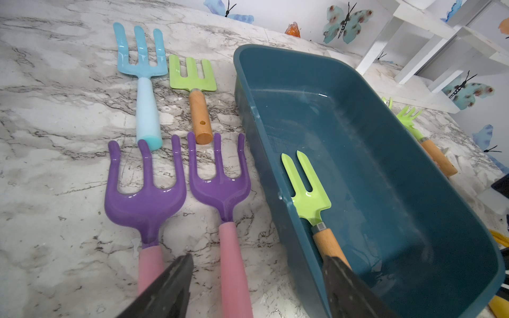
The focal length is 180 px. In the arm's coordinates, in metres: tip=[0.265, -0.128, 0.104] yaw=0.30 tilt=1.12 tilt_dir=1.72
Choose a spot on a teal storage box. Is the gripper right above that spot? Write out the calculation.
Teal storage box: at (372, 164)
Spot straight below the gripper: (231, 277)
Gap right in the image: about 0.229 m
Gap up in the image: about 0.158 m
Image right, in the arm's axes = (cos(yaw), sin(yaw)) = (cos(0.30), sin(0.30)) = (0.955, 0.296)
Image up, in the arm's axes = (-sin(yaw), cos(yaw)) = (-0.296, 0.955)
Move = gap right * image right + gap up * image up = 0.229 * (0.955, 0.296) + 0.158 * (-0.296, 0.955) = (0.172, 0.219) m
Target = tip + move = (0.265, -0.128) + (0.172, 0.219) = (0.437, 0.091) m
Distance to move = sqrt(0.172^2 + 0.219^2) = 0.278 m
Lined up (within 0.02 m)? 0.278 >= 0.02, so no
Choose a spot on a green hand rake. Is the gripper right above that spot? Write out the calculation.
Green hand rake: at (303, 192)
Spot straight below the gripper: (231, 277)
Gap right in the image: about 0.088 m
Gap up in the image: about 0.090 m
Image right, in the arm's axes = (cos(yaw), sin(yaw)) = (cos(0.30), sin(0.30)) = (0.955, 0.296)
Image up, in the arm's axes = (-sin(yaw), cos(yaw)) = (-0.296, 0.955)
Move = gap right * image right + gap up * image up = 0.088 * (0.955, 0.296) + 0.090 * (-0.296, 0.955) = (0.057, 0.112) m
Target = tip + move = (0.265, -0.128) + (0.057, 0.112) = (0.322, -0.016) m
Distance to move = sqrt(0.057^2 + 0.112^2) = 0.126 m
Lined up (within 0.02 m)? 0.126 >= 0.02, so no
